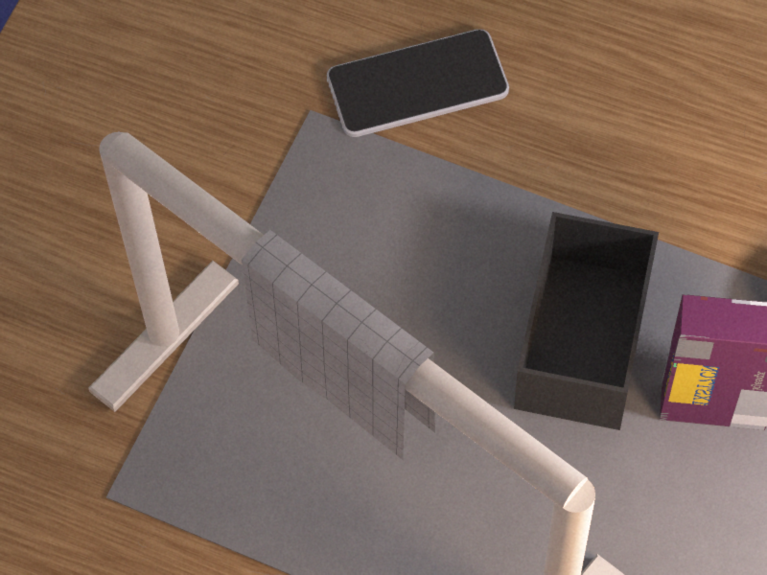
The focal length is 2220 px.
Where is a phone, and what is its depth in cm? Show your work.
Pixel: (417, 82)
Edges: (335, 104), (498, 61)
Size in the image = √((498 − 335)² + (104 − 61)²) = 169 px
Actual size ≈ 15.7 cm
Distance = focal length × actual size ÷ size in the image = 2220 × 15.7 ÷ 169 = 206.2 cm
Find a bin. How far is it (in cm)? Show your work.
Pixel: (585, 320)
Edges: (564, 419), (604, 222)
Size in the image = √((604 − 564)² + (419 − 222)²) = 201 px
Actual size ≈ 17.2 cm
Distance = focal length × actual size ÷ size in the image = 2220 × 17.2 ÷ 201 = 190.0 cm
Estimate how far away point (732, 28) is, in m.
2.075
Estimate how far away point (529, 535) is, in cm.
185.4
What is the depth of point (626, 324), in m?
1.935
